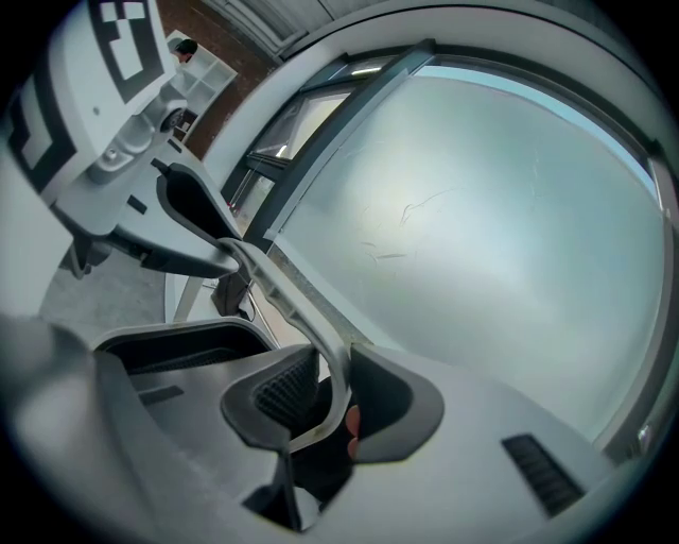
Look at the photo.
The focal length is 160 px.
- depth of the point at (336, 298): 20.5 inches
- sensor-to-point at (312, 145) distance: 23.7 inches
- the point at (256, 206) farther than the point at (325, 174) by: 19.5 inches
